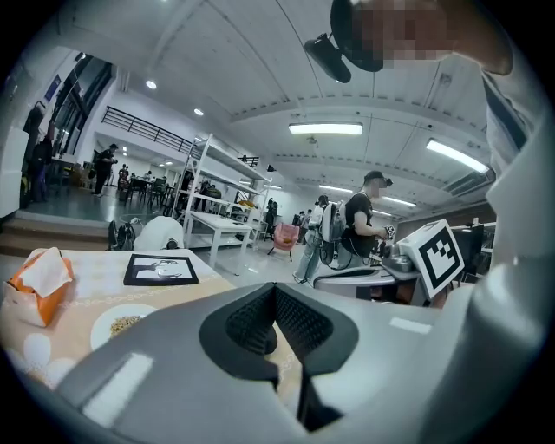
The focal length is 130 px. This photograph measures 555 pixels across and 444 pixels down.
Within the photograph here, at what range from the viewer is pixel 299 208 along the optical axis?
4.56 m

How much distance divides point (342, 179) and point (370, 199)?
3128 mm

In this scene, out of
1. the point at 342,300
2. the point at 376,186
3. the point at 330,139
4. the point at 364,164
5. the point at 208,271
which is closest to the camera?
the point at 342,300

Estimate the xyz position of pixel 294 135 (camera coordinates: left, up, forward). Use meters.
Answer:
(-0.476, 1.811, 2.555)

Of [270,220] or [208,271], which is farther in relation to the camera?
[270,220]

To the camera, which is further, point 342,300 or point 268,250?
point 268,250

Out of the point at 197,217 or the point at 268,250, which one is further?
the point at 268,250

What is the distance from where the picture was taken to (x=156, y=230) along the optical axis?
1021mm

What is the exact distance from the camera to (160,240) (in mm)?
1029

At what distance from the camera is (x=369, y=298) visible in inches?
4.52

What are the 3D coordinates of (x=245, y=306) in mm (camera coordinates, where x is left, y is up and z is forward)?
(17, -55, 72)

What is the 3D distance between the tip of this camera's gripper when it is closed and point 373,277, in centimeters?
12.2

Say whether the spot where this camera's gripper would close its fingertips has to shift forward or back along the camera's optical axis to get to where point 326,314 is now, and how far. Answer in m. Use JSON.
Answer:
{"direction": "back", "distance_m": 0.052}

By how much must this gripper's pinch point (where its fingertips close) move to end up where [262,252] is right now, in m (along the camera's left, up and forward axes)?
(0.257, -0.778, 2.992)

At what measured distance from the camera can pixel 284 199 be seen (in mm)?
4770

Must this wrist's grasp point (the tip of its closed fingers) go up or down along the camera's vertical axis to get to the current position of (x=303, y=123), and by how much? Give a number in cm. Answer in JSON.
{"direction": "up", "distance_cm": 151.7}

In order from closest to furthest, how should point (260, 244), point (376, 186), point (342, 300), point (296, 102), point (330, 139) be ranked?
point (342, 300), point (376, 186), point (296, 102), point (330, 139), point (260, 244)

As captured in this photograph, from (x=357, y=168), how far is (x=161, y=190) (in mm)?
5347

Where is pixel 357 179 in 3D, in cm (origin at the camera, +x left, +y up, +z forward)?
(-252.5, 117.5, 339.7)

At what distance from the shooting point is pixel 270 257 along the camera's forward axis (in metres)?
2.92

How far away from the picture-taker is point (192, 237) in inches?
84.38

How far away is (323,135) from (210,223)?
2.57 metres

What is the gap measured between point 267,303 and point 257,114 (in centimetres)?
268.9

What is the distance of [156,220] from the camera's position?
3.512 ft

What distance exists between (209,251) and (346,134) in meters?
3.28

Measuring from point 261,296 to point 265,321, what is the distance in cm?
2.4

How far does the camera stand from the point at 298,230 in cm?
318.1
